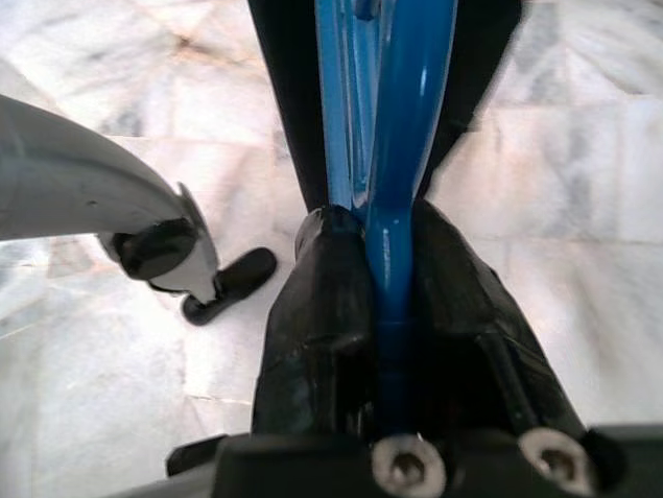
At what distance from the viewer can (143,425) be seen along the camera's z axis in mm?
722

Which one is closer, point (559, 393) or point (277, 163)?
point (559, 393)

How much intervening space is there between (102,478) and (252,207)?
0.53m

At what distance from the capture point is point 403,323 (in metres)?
0.07

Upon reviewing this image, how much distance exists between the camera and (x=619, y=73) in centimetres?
84.8

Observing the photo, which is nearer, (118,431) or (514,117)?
(118,431)

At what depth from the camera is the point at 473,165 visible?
816 mm

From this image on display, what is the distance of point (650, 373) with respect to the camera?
26.56 inches

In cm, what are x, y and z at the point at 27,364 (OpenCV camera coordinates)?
(-55.5, 21.2, 77.5)

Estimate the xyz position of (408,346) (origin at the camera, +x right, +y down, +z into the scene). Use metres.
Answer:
(0.012, 0.015, 0.066)

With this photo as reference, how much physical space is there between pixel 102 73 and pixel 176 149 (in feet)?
0.97

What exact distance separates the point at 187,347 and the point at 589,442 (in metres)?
0.76

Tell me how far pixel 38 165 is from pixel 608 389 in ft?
2.61

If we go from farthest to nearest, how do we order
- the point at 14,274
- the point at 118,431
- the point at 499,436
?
the point at 14,274
the point at 118,431
the point at 499,436

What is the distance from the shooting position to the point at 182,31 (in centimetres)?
98.0

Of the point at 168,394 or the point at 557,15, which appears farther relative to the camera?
the point at 557,15

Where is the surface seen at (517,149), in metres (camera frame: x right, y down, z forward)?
(0.363, -0.194, 0.819)

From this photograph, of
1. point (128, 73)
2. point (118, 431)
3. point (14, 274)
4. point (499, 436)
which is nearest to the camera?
point (499, 436)

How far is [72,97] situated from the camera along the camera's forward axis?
0.95 m

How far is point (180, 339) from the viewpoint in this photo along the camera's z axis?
29.57 inches

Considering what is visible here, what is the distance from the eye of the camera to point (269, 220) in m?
0.81

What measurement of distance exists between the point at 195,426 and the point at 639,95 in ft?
3.41

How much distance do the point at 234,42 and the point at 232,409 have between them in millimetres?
781
